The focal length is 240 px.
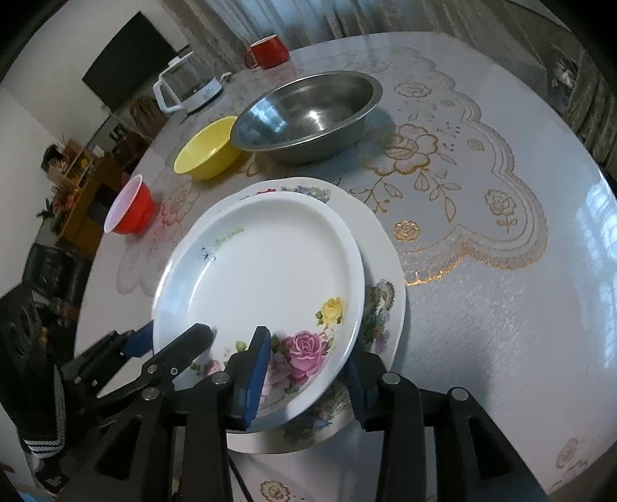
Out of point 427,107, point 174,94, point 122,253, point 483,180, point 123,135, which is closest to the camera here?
point 483,180

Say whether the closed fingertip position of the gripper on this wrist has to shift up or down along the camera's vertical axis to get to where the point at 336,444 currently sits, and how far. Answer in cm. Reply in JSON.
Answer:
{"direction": "down", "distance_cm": 8.2}

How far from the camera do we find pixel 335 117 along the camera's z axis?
251mm

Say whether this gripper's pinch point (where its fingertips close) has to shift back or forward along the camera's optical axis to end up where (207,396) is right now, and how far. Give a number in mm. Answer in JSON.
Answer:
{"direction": "back", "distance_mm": 64}

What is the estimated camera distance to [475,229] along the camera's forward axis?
149 millimetres

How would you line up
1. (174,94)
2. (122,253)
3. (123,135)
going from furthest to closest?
(123,135) > (174,94) > (122,253)

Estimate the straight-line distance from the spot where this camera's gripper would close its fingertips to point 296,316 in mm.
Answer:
12

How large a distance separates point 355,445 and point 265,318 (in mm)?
107

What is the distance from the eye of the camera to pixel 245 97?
412 millimetres

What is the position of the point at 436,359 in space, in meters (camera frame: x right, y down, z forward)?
(0.087, 0.059, 0.129)

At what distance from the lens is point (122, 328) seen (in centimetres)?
25.8

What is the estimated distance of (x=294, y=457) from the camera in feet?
0.44

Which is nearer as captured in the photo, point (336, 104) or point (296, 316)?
point (296, 316)

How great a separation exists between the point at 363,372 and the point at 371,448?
0.296ft

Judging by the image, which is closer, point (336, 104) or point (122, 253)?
point (336, 104)

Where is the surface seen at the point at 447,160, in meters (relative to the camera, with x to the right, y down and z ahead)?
(0.140, -0.106, 0.181)

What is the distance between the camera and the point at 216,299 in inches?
6.54

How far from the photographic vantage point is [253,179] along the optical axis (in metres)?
0.26

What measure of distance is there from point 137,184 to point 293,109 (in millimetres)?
303

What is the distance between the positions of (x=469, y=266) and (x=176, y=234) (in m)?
0.32

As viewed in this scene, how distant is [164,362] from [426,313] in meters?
0.17

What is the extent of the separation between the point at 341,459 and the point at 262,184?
0.723ft

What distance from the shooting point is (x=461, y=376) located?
11.8 centimetres

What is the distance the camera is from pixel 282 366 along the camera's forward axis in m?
0.12

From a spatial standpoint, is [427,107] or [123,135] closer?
[427,107]

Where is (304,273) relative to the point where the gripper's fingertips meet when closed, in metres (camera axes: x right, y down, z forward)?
(0.000, -0.034, 0.012)

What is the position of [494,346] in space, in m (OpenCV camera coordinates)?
(0.130, 0.052, 0.115)
